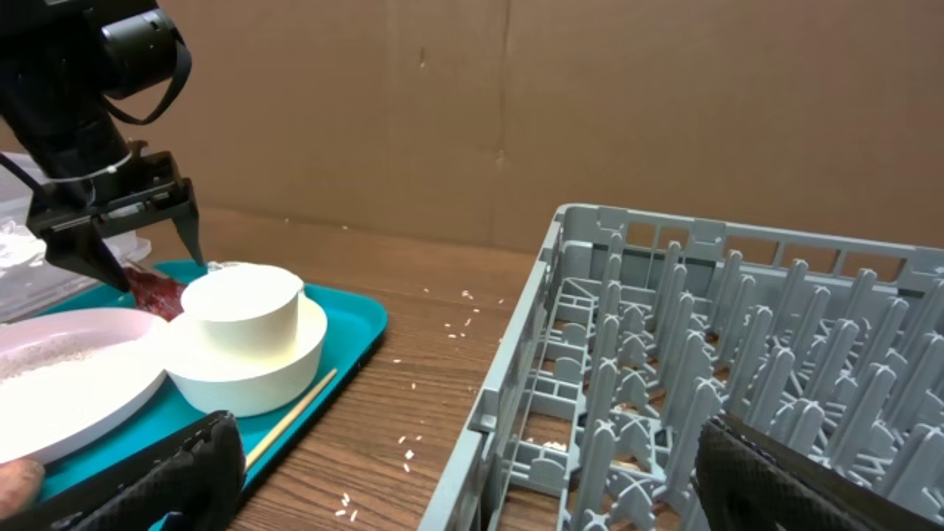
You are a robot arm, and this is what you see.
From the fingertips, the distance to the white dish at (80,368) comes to 0.422m.
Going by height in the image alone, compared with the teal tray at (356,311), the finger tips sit lower.
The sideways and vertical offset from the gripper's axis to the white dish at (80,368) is 0.311m to the left and 0.161m down.
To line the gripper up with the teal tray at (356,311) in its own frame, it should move 0.113m to the left and 0.170m down.
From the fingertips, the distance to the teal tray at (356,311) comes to 0.397m.
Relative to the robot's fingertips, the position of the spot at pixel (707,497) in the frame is lower.
